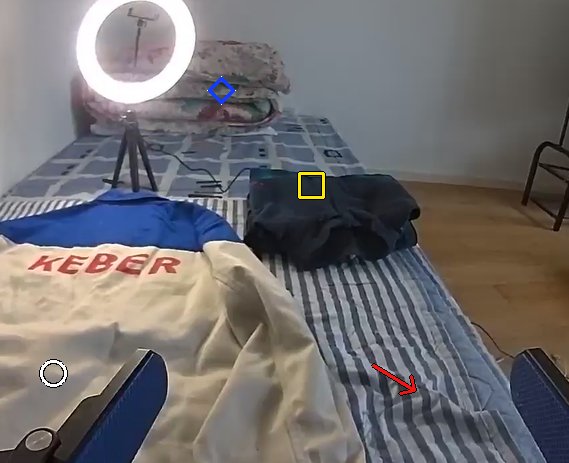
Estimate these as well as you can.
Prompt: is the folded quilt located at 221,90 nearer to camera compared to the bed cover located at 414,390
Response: no

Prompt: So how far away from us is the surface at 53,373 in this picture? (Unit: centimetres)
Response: 39.6

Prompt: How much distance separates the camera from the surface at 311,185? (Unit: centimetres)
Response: 82.1

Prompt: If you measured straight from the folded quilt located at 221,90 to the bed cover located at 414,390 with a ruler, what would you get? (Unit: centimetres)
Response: 128.6

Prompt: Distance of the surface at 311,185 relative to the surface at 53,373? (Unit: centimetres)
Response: 58.8

